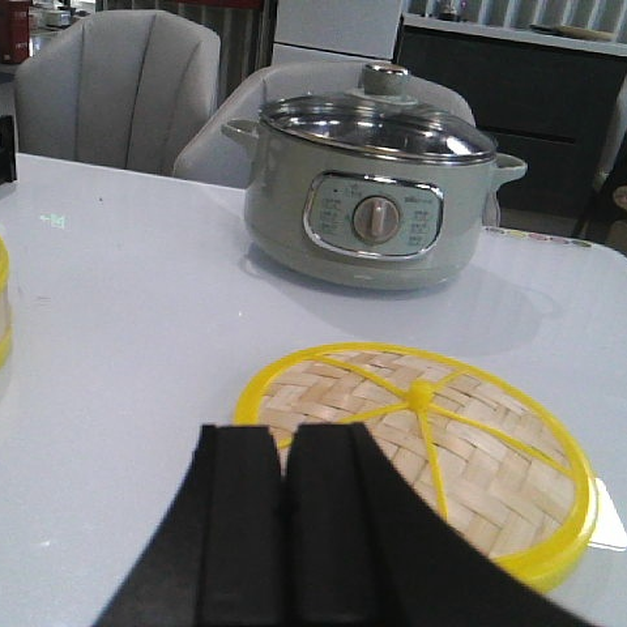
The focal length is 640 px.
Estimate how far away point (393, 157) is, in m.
0.544
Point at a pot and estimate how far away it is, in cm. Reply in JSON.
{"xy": [369, 188], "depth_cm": 54.9}
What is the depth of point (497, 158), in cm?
61.5
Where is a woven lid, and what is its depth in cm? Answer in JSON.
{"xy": [477, 447], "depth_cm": 36.8}
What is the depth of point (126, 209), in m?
0.752
